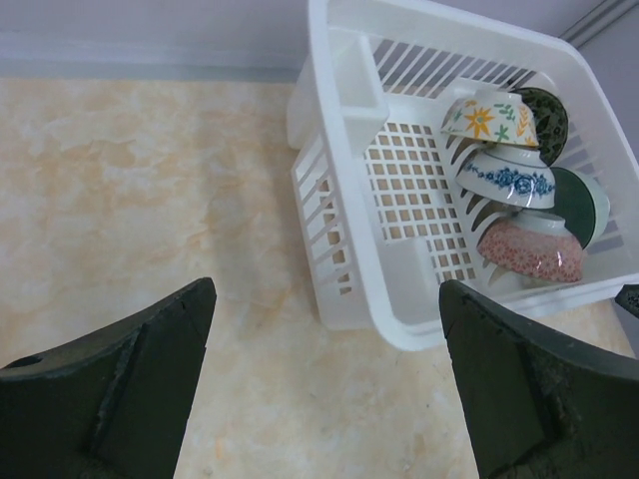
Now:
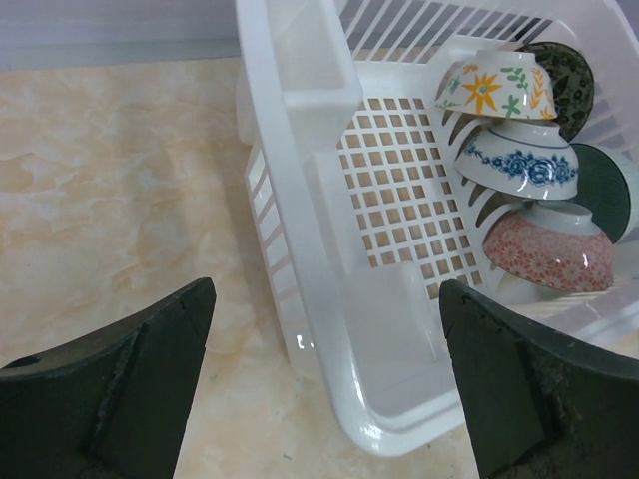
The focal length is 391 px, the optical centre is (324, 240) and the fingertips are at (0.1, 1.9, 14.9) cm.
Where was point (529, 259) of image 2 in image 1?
[514, 254]
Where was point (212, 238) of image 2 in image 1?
[262, 217]
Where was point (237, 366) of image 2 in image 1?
[277, 319]
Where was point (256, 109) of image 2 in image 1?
[323, 110]
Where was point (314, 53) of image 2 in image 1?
[353, 80]
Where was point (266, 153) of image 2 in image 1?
[329, 140]
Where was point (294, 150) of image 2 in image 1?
[347, 140]
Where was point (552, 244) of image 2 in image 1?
[532, 242]
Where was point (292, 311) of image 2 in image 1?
[325, 272]
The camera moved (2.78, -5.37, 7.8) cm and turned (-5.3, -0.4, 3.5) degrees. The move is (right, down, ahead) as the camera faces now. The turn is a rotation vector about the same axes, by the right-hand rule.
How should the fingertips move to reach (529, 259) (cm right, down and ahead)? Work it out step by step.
Same point in image 1: (514, 254)
Lens distortion: small
With the camera's turn undone = (514, 254) rotated by (5.3, 0.4, -3.5) degrees = (517, 206)
Parallax in y = 206 - 259 = -53 px
Pixels from centre = 206 - 240 = -34 px
Depth = (focal length · move down - pixels from centre · move ahead) / parallax = (391 · (-5.37) - (-34) · 7.8) / (-53) = (-2099.67 - (-265.2)) / (-53) = -1834.47 / (-53) = 34.6 cm
Right of the camera ≈ 18.3 cm
Down from the camera ≈ 1.8 cm
Offset = (right, down, depth) - fingertips = (18.3, 1.8, 34.6) - (0.1, 1.9, 14.9) = (18.2, -0.1, 19.7) cm
Between the fingers? no
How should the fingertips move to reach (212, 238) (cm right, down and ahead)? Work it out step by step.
Same point in image 1: (262, 217)
Lens distortion: small
With the camera's turn undone = (262, 217) rotated by (5.3, 0.4, -3.5) degrees = (262, 184)
Parallax in y = 184 - 238 = -54 px
Pixels from centre = 184 - 240 = -56 px
Depth = (focal length · move down - pixels from centre · move ahead) / parallax = (391 · (-5.37) - (-56) · 7.8) / (-54) = (-2099.67 - (-436.8)) / (-54) = -1662.87 / (-54) = 30.8 cm
Right of the camera = (x - centre x) · depth / focal length = (212 - 324) · 30.8 / 391 = -8.8 cm
Down from the camera = (y - centre y) · depth / focal length = (238 - 240) · 30.8 / 391 = -0.2 cm
Offset = (right, down, depth) - fingertips = (-8.8, -0.2, 30.8) - (0.1, 1.9, 14.9) = (-8.9, -2.1, 15.9) cm
Between the fingers? no
